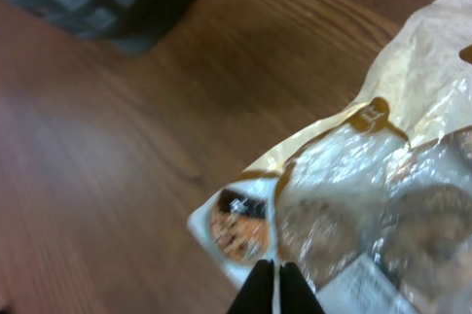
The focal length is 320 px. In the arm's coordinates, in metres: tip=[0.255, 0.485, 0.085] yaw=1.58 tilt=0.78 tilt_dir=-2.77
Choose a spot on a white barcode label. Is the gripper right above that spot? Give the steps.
White barcode label: pixel (361, 290)
Where the gripper would land: (322, 270)
Error right in the image ≈ 0.017 m
Error up in the image ≈ -0.008 m
Image right, in the arm's axes = (cos(yaw), sin(yaw)) = (cos(1.58), sin(1.58)) = (-0.009, 1.000)
Image up, in the arm's axes = (-sin(yaw), cos(yaw)) = (-1.000, -0.009)
Move = error right · image right + error up · image up = 0.017 · (-0.009, 1.000) + (-0.008) · (-1.000, -0.009) = (0.008, 0.017) m
Goal = tip + move = (0.255, 0.485) + (0.008, 0.017) = (0.263, 0.502) m
Length of the move = √(0.008² + 0.017²) = 0.019 m
Lined up (within 0.02 m)? 0.019 < 0.02, so yes
